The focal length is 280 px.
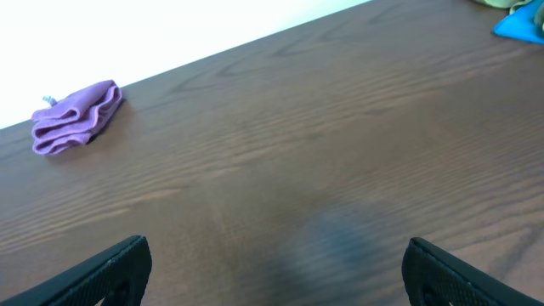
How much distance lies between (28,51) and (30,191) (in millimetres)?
269

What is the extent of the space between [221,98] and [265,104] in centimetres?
8.4

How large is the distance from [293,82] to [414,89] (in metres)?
0.173

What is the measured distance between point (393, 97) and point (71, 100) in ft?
1.604

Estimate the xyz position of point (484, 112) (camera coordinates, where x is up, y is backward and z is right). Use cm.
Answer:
(4.6, -30.4, 23.5)

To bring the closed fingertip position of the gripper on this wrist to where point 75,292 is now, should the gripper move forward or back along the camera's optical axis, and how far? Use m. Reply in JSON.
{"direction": "back", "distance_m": 0.033}

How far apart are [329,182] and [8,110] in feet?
2.077

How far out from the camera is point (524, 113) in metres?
0.291

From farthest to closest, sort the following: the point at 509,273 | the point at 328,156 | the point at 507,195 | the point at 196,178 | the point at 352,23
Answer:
the point at 352,23 > the point at 196,178 > the point at 328,156 > the point at 507,195 > the point at 509,273

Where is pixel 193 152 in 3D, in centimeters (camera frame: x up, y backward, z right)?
(0.2, -36.5, -10.7)

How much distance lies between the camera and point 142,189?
1.101ft

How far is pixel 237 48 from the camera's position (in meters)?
0.579

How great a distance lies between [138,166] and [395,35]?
0.462 meters

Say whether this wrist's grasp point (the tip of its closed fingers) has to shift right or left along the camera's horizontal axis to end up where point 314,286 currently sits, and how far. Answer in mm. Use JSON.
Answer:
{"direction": "right", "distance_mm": 32}

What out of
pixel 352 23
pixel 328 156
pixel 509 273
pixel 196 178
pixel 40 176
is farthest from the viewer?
pixel 352 23

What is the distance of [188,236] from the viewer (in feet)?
0.897

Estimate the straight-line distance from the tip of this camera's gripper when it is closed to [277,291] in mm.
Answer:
145

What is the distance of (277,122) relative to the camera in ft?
1.217

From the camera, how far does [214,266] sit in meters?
0.246

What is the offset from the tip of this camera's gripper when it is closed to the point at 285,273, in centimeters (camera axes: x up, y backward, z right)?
(-6.5, -13.3, 1.0)

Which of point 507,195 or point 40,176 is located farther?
point 40,176

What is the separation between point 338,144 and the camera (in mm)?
318

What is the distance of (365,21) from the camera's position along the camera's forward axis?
1.762 ft

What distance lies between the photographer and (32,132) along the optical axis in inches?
16.71

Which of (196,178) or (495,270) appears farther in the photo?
(196,178)

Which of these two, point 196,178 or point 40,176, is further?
point 40,176

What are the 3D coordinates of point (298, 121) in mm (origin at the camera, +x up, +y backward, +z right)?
(43, -364, 32)
